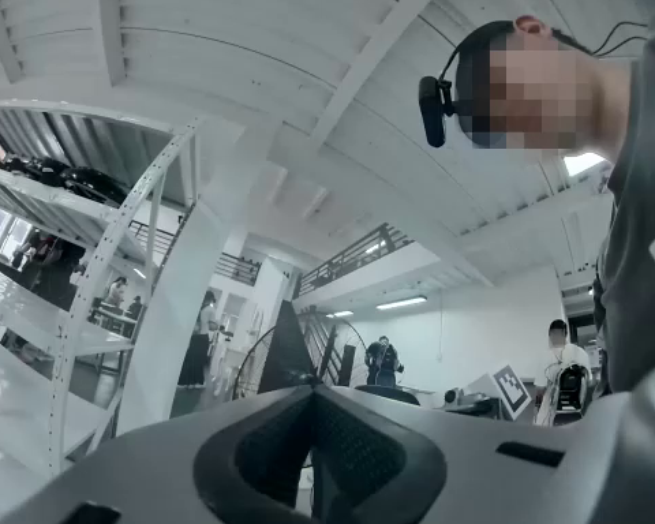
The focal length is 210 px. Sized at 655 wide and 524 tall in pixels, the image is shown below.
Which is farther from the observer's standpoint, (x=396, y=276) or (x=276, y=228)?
(x=276, y=228)

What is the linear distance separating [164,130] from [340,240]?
459.0 centimetres

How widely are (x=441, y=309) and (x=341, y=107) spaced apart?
323.8cm

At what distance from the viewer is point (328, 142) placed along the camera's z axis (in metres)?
1.688

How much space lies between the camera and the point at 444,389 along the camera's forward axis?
2.530 m

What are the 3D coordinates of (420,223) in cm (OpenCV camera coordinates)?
(97.6, -41.5, 208.9)

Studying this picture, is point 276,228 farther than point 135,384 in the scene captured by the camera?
Yes

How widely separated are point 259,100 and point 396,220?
1.612m

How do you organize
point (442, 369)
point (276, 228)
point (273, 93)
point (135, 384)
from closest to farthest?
1. point (135, 384)
2. point (273, 93)
3. point (442, 369)
4. point (276, 228)

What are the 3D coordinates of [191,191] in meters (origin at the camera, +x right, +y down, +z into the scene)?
(-0.766, -0.422, 1.021)

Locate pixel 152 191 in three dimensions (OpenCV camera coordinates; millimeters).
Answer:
(-1063, -465, 998)

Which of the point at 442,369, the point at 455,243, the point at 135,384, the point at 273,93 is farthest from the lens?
the point at 442,369

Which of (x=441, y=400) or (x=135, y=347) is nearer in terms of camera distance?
(x=135, y=347)

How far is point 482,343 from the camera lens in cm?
241.8

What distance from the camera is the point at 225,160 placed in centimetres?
120.3

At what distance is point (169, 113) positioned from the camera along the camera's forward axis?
1.203 m

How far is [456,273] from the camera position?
9.627 ft

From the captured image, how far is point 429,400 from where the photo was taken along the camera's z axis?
2573 mm

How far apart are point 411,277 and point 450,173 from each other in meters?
1.689

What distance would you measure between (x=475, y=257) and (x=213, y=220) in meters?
2.821

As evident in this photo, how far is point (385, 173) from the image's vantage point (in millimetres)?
1850

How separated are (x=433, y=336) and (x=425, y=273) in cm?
117.5

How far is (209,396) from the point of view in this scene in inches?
93.17
